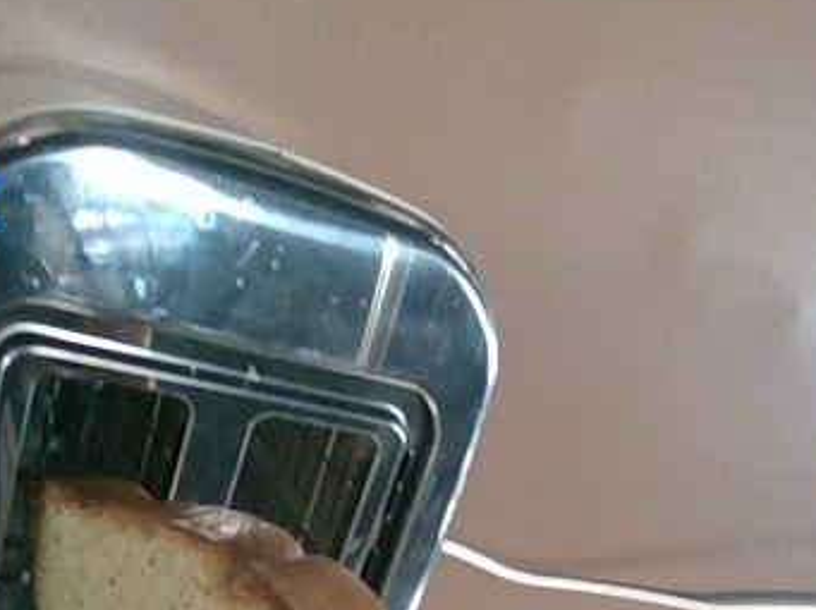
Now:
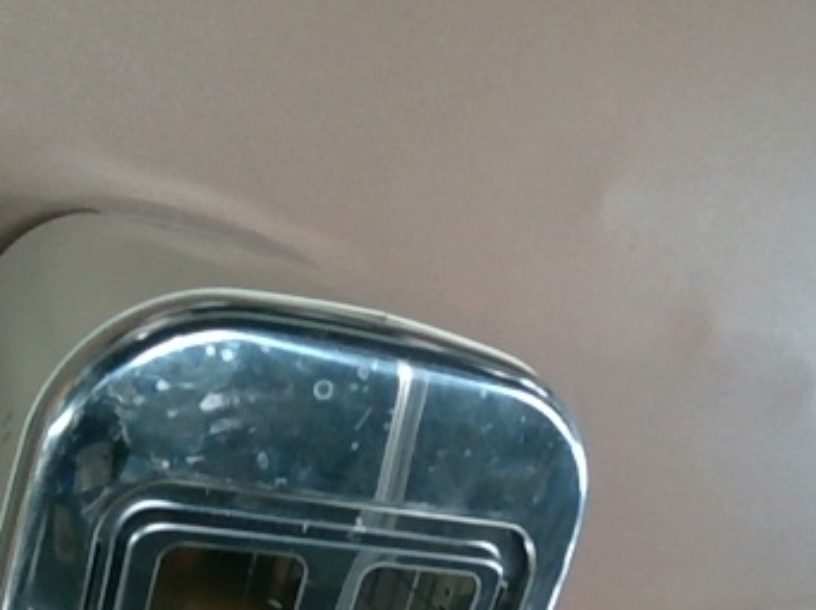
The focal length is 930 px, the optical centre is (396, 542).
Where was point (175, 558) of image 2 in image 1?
[51, 388]
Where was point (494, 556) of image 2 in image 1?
[398, 420]
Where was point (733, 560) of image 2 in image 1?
[705, 493]
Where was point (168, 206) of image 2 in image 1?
[114, 74]
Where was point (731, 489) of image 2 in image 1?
[705, 418]
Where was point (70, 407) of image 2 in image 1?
out of view
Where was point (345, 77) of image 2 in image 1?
out of view
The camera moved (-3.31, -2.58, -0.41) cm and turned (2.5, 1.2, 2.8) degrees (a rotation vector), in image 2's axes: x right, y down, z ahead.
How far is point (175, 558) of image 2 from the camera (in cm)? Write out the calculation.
Same point in image 1: (51, 388)
Lens distortion: small
Corrected for the turn = (51, 388) rotated by (-2.5, -1.2, -2.8) degrees = (25, 446)
Shift in x = 25 - 175 = -150 px
Pixels from centre = 25 - 396 = -371 px
Depth = (focal length × move right - pixels from centre × move ahead) / shift = (930 × (-3.31) - (-371) × (-0.41)) / (-150) = (-3078.3 - 152.11) / (-150) = -3230.41 / (-150) = 21.5 cm
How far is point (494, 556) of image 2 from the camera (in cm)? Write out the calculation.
Same point in image 1: (398, 420)
Lens distortion: small
Corrected for the turn = (398, 420) rotated by (-2.5, -1.2, -2.8) degrees = (374, 462)
Shift in x = 374 - 494 = -120 px
Pixels from centre = 374 - 396 = -22 px
Depth = (focal length × move right - pixels from centre × move ahead) / shift = (930 × (-3.31) - (-22) × (-0.41)) / (-120) = (-3078.3 - 9.02) / (-120) = -3087.32 / (-120) = 25.7 cm
